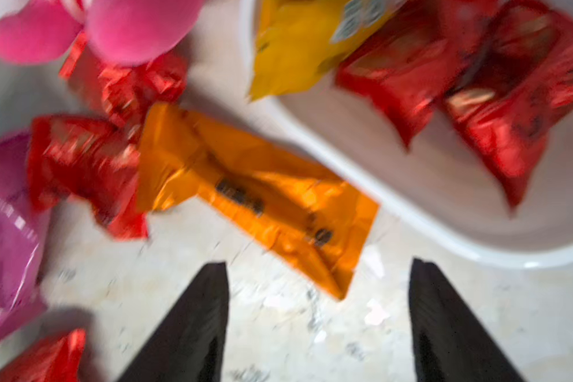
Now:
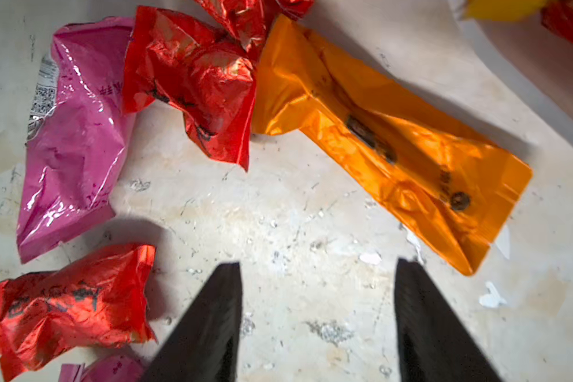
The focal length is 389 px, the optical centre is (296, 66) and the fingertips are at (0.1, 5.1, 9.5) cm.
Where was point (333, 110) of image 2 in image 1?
[206, 178]
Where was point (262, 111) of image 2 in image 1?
[148, 189]
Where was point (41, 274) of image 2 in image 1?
out of view
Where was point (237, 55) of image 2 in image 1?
[127, 143]
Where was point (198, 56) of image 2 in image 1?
[97, 149]
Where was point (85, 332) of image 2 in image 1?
out of view
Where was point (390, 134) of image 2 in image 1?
[261, 188]
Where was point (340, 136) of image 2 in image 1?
[222, 198]
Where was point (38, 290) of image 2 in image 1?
out of view
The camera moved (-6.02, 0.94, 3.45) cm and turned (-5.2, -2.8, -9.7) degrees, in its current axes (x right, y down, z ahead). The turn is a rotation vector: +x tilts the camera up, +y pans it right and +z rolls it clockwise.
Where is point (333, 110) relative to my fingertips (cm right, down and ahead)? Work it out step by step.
Same point in image 1: (206, 178)
Lens distortion: small
With the camera's turn undone = (206, 178) rotated by (5.2, 2.8, 9.7) degrees = (213, 125)
Parallax in x = 213 − 333 = -120 px
Pixels from centre = 213 − 296 = -83 px
Depth = (focal length × move right − pixels from centre × move ahead) / parallax = (389 × (-6.02) − (-83) × 3.45) / (-120) = (-2341.78 − (-286.35)) / (-120) = -2055.43 / (-120) = 17.1 cm
Right of the camera = (x − centre x) × depth / focal length = (333 − 296) × 17.1 / 389 = 1.6 cm
Down from the camera = (y − centre y) × depth / focal length = (110 − 66) × 17.1 / 389 = 1.9 cm
Offset = (right, down, depth) − fingertips = (1.6, 1.9, 17.1) − (0.1, 5.1, 9.5) = (1.5, -3.2, 7.6) cm
Between the fingers? no
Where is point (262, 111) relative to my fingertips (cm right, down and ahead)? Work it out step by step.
Same point in image 1: (148, 189)
Lens distortion: small
With the camera's turn undone = (148, 189) rotated by (5.2, 2.8, 9.7) degrees = (157, 126)
Parallax in x = 157 − 262 = -105 px
Pixels from centre = 157 − 296 = -139 px
Depth = (focal length × move right − pixels from centre × move ahead) / parallax = (389 × (-6.02) − (-139) × 3.45) / (-105) = (-2341.78 − (-479.55)) / (-105) = -1862.23 / (-105) = 17.7 cm
Right of the camera ≈ -1.5 cm
Down from the camera ≈ 1.9 cm
Offset = (right, down, depth) − fingertips = (-1.5, 1.9, 17.7) − (0.1, 5.1, 9.5) = (-1.6, -3.2, 8.2) cm
Between the fingers? no
